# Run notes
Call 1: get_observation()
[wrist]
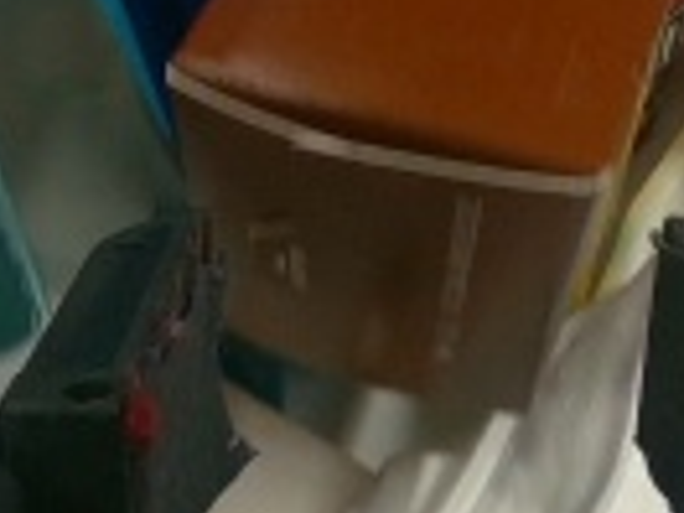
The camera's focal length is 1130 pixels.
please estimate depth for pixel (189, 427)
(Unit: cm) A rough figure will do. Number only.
9
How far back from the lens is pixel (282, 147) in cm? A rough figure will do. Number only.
12
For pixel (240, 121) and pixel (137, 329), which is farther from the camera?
pixel (240, 121)
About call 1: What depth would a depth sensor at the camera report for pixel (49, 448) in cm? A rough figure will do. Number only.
7
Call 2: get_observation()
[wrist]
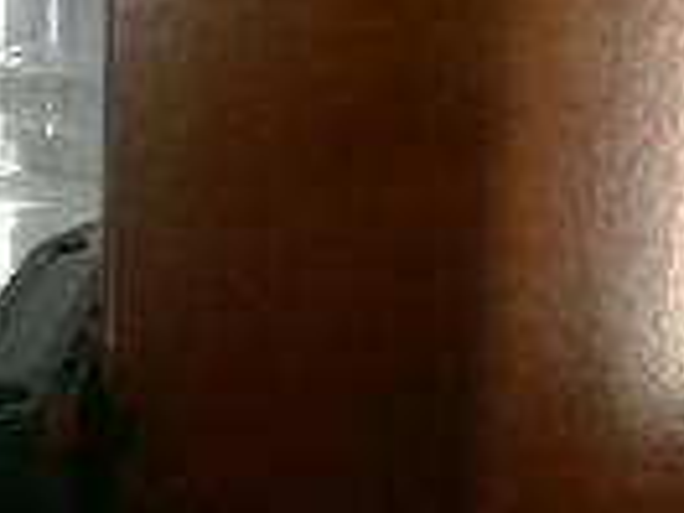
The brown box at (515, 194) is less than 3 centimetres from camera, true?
no
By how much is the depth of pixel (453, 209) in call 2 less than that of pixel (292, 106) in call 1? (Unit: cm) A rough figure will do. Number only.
4
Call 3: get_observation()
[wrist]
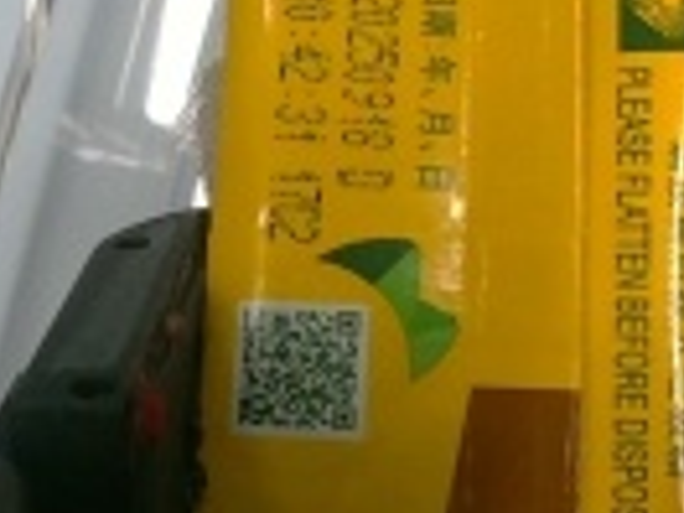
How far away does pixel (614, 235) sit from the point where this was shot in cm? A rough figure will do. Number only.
9
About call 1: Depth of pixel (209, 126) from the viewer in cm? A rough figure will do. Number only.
12
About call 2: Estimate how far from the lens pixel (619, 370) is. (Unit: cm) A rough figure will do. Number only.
8
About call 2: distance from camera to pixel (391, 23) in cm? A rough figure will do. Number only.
7
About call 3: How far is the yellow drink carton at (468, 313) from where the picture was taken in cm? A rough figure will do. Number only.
9
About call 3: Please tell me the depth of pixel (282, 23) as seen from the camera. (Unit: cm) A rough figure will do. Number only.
9
